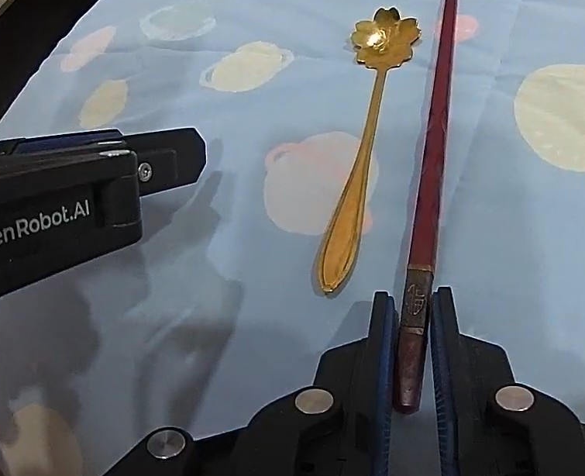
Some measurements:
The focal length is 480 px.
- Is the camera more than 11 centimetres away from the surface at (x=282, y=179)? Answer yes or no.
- yes
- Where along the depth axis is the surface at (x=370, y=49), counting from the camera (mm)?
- roughly 176 millimetres
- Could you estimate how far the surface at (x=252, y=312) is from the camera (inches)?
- roughly 5.8 inches
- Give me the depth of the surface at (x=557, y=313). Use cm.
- roughly 11.0 centimetres
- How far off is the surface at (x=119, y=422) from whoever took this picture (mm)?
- roughly 147 millimetres
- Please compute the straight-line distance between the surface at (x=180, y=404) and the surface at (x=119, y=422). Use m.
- roughly 0.027 metres
